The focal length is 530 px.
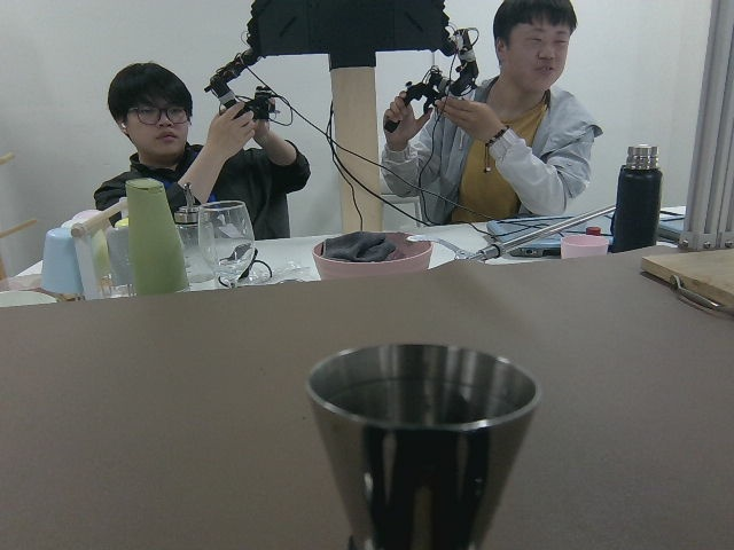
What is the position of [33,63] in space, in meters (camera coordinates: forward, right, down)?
(2.232, -1.405, -0.904)

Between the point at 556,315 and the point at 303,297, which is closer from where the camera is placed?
the point at 556,315

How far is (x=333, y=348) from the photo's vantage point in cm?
49.8

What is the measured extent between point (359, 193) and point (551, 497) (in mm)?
1003

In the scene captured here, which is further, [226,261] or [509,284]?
[226,261]

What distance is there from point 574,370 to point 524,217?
0.991 m

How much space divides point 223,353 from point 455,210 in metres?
1.136

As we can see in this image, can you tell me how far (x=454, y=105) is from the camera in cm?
129.2

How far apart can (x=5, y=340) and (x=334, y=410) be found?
530 mm

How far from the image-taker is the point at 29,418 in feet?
1.331

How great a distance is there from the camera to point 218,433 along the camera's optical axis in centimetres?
37.6

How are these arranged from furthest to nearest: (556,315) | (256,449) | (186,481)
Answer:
(556,315) > (256,449) > (186,481)

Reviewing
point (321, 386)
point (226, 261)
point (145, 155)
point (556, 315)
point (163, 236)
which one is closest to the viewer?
point (321, 386)

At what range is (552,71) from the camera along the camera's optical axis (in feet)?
4.385

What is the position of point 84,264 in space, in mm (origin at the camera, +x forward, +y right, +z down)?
(764, -406, -20)

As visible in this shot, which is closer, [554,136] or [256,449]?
[256,449]

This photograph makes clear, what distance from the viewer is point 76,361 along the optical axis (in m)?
0.497

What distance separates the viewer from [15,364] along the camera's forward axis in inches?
19.51

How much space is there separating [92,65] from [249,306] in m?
2.174

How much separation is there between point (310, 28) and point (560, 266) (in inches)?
30.94

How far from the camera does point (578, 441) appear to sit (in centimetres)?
34.8

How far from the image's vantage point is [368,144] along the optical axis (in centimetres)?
122.5

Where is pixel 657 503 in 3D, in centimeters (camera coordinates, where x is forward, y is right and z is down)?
(29.2, 15.9, 12.4)
